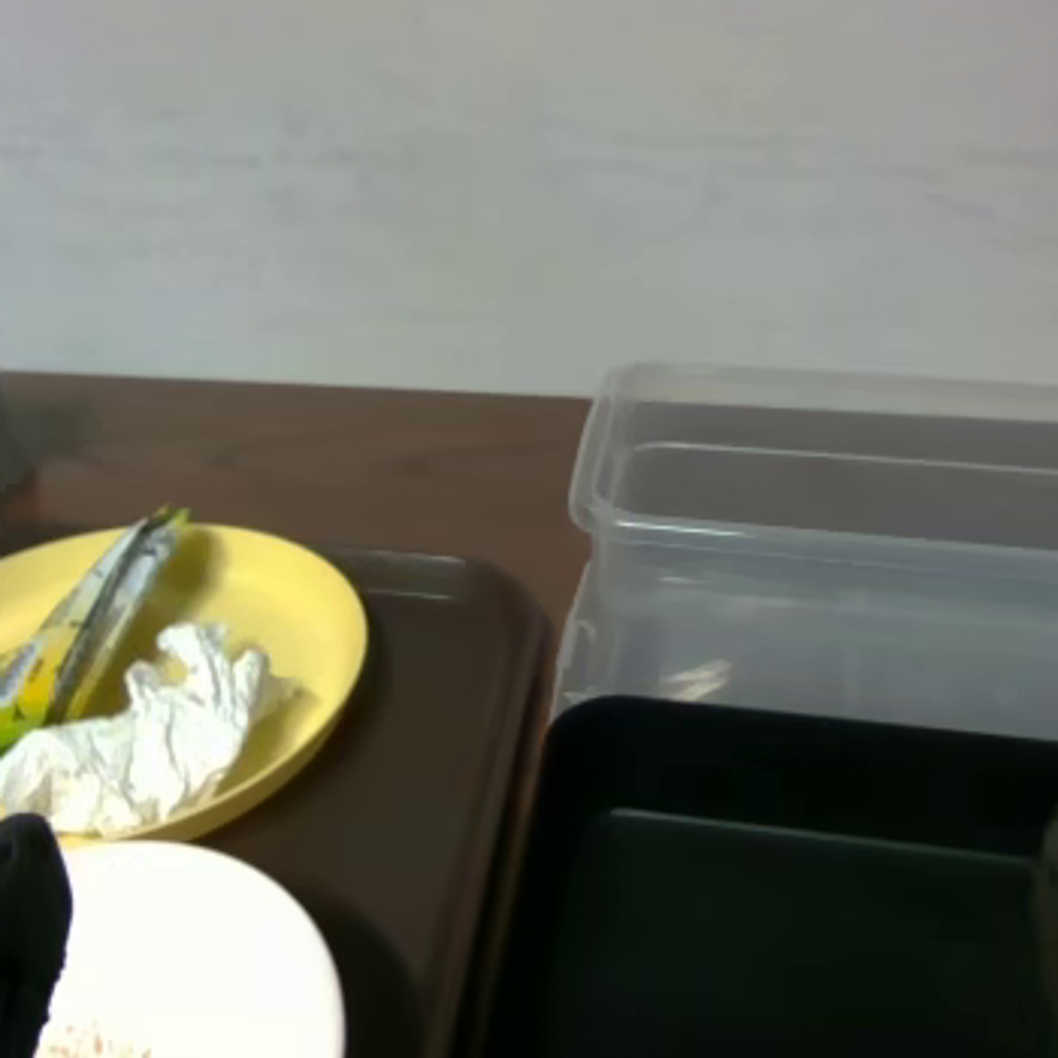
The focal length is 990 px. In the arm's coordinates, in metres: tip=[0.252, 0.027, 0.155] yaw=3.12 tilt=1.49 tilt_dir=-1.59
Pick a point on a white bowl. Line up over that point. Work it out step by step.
White bowl: at (197, 977)
Spot straight below the gripper: below the image
Offset right in the image ≈ -0.085 m
Offset up in the image ≈ 0.093 m
Image right, in the arm's axes = (cos(yaw), sin(yaw)) = (cos(3.12), sin(3.12)) = (-1.000, 0.022)
Image up, in the arm's axes = (-sin(yaw), cos(yaw)) = (-0.022, -1.000)
Move = offset right × image right + offset up × image up = -0.085 × (-1.000, 0.022) + 0.093 × (-0.022, -1.000) = (0.083, -0.095) m
New position = tip + move = (0.252, 0.027) + (0.083, -0.095) = (0.335, -0.068) m
Length of the move = √(0.083² + (-0.095)²) = 0.126 m
Lined up to begin with (within 0.02 m)? 0.126 ≥ 0.02, so no
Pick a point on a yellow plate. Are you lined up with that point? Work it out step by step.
Yellow plate: at (246, 578)
Spot straight below the gripper: below the image
Offset right in the image ≈ -0.125 m
Offset up in the image ≈ 0.290 m
Image right, in the arm's axes = (cos(yaw), sin(yaw)) = (cos(3.12), sin(3.12)) = (-1.000, 0.022)
Image up, in the arm's axes = (-sin(yaw), cos(yaw)) = (-0.022, -1.000)
Move = offset right × image right + offset up × image up = -0.125 × (-1.000, 0.022) + 0.290 × (-0.022, -1.000) = (0.119, -0.293) m
New position = tip + move = (0.252, 0.027) + (0.119, -0.293) = (0.371, -0.266) m
Length of the move = √(0.119² + (-0.293)²) = 0.316 m
Lined up (within 0.02 m)? 0.316 ≥ 0.02, so no
